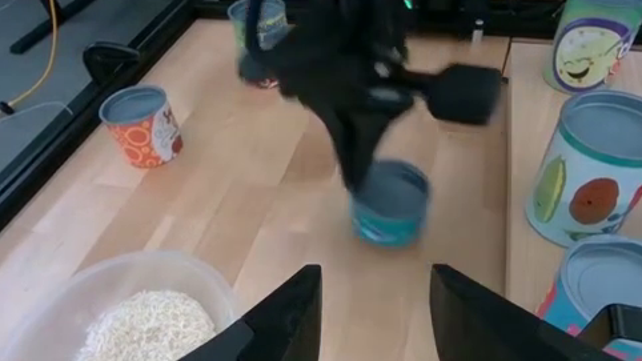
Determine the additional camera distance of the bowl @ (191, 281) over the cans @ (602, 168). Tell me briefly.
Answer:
About 73 mm further away.
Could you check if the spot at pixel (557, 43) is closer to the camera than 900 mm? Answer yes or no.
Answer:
Yes
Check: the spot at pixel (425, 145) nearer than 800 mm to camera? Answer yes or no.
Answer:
Yes
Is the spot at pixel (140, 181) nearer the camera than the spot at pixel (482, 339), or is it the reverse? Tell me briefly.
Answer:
The spot at pixel (482, 339) is closest.
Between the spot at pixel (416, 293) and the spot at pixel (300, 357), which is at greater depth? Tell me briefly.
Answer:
The spot at pixel (416, 293) is more distant.
